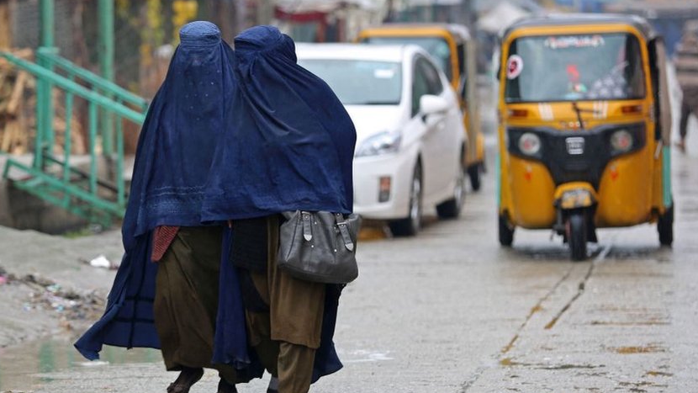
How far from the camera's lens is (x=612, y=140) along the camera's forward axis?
1191 centimetres

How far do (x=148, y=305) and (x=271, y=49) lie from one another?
1.20 metres

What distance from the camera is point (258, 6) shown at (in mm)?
25846

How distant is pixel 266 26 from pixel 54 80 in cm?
709

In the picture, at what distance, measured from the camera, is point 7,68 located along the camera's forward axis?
1796 centimetres

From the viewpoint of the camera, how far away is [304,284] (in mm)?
6238

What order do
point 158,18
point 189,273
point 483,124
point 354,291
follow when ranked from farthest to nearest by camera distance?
point 483,124 → point 158,18 → point 354,291 → point 189,273

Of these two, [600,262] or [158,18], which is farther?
[158,18]

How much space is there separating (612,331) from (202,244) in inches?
120

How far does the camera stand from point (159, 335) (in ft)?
21.1

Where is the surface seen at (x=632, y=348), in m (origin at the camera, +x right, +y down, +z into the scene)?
(1.45, 0.78, 8.02)

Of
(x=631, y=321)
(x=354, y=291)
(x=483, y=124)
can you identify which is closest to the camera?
(x=631, y=321)

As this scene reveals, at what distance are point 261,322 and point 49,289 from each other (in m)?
3.91

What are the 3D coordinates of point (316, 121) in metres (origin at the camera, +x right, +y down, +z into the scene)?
(-0.13, -0.30, 6.36)

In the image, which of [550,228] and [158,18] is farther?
[158,18]

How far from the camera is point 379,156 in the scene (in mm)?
13547

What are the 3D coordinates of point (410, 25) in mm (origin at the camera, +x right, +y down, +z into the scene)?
(827, -2283, 21035)

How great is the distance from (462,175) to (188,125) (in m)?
10.4

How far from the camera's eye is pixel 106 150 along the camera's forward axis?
50.8 ft

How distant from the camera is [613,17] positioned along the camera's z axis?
12463mm

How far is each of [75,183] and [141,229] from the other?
26.4 feet

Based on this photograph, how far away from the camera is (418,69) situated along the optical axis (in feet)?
49.8

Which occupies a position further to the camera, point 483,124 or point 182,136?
point 483,124
